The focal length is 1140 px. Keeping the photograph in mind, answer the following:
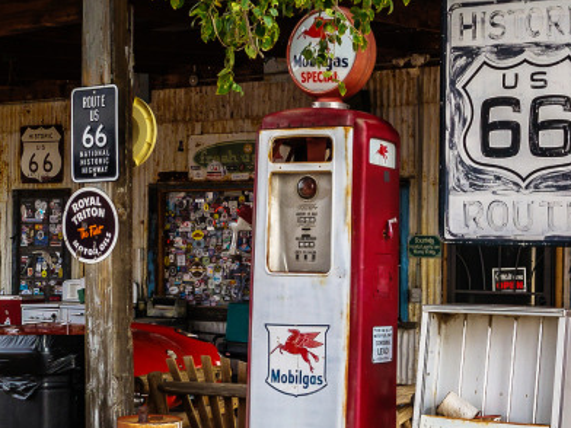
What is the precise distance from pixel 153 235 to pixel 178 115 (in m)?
1.22

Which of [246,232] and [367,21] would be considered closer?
[367,21]

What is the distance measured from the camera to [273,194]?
19.1 feet

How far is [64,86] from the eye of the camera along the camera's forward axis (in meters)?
12.9

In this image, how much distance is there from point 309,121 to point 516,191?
42.0 inches

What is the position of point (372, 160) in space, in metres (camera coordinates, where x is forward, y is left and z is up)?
(5.61, -0.42, 0.26)

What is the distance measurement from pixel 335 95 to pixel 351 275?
0.92 metres

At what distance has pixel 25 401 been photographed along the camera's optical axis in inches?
259

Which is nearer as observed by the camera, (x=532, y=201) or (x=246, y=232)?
(x=532, y=201)

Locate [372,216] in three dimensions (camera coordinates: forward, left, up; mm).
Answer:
(5613, -424, -10)

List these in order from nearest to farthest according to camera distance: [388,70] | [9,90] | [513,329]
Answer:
1. [513,329]
2. [388,70]
3. [9,90]

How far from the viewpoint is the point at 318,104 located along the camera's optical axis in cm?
575

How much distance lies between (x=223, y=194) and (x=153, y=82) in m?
1.42

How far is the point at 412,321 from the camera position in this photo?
10042mm

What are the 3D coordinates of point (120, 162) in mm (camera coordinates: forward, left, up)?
(6493, 887, 277)

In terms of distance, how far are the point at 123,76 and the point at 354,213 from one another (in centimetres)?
178

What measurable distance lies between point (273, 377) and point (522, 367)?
4.37 ft

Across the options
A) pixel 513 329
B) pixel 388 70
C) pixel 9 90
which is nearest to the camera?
pixel 513 329

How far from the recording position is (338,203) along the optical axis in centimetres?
555

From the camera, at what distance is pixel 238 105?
11.3 m

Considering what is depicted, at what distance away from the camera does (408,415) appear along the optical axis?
21.0 feet

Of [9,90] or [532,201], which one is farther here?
[9,90]

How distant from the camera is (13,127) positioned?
13263mm
